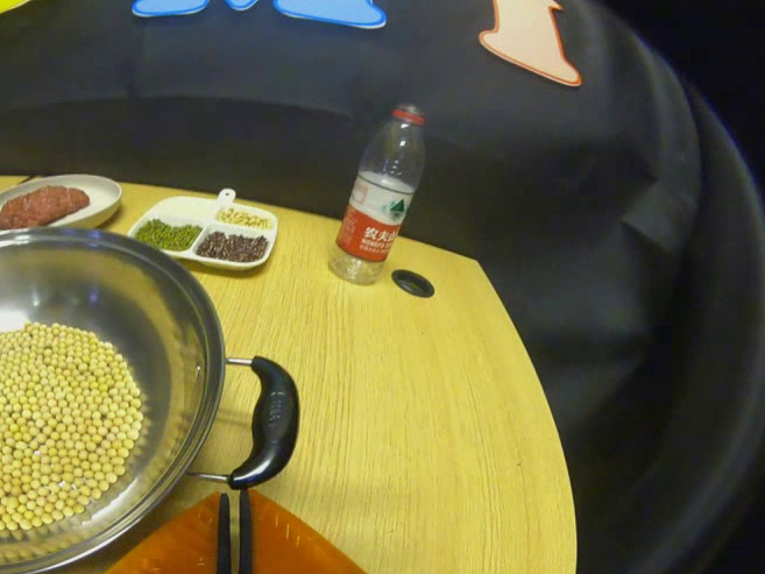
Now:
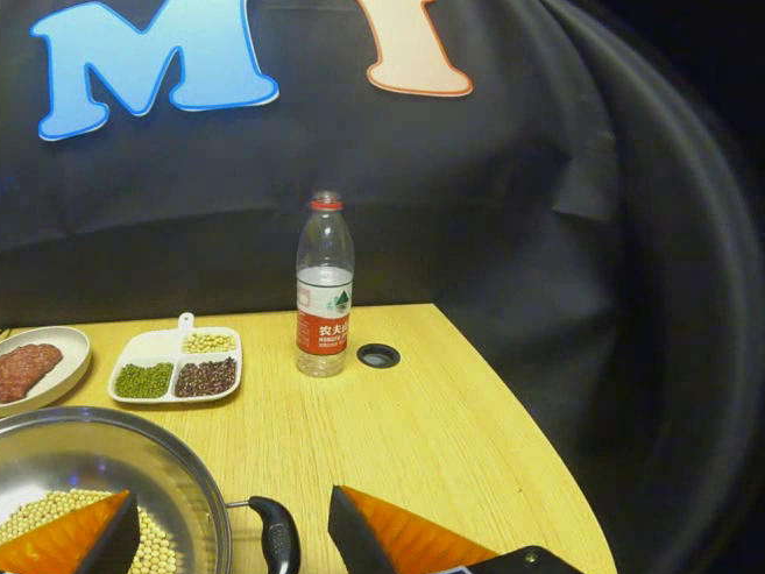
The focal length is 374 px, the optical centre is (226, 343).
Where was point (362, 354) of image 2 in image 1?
[397, 277]
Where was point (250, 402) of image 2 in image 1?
[272, 282]
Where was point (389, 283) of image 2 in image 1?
[440, 226]
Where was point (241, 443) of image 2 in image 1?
[252, 317]
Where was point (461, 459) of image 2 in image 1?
[471, 406]
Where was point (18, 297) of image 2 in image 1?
[61, 151]
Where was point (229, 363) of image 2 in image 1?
[261, 241]
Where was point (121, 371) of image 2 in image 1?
[145, 224]
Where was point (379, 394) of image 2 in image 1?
[405, 316]
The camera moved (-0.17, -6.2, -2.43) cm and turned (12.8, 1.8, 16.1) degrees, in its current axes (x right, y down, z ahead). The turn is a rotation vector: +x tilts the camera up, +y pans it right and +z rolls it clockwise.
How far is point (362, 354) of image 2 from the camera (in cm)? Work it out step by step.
In image 1: (397, 277)
Lens distortion: too large to triangulate
Estimated depth ≈ 45.0 cm
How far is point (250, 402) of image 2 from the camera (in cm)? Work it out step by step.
In image 1: (272, 282)
Lens distortion: too large to triangulate
Estimated depth ≈ 39.7 cm
